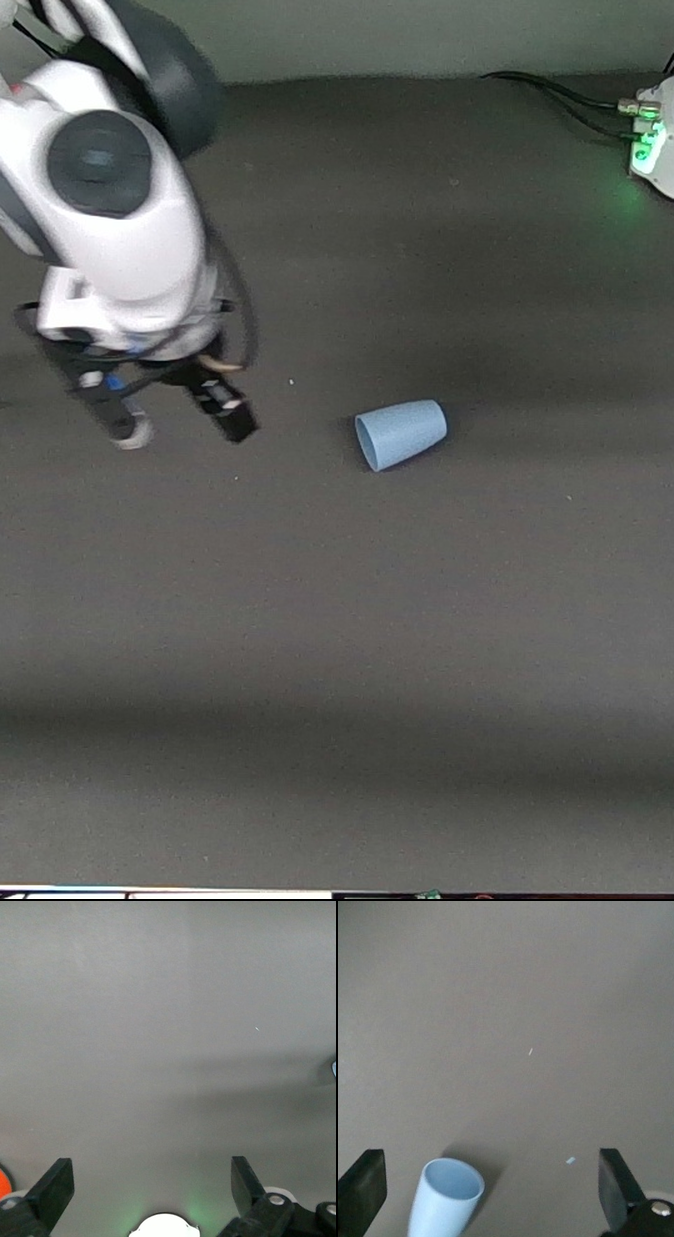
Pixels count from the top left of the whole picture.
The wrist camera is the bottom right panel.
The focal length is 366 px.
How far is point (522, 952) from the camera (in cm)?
46.0
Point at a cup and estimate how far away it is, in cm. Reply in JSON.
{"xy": [444, 1206], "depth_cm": 42.5}
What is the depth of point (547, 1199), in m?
0.50
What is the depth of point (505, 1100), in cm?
48.4
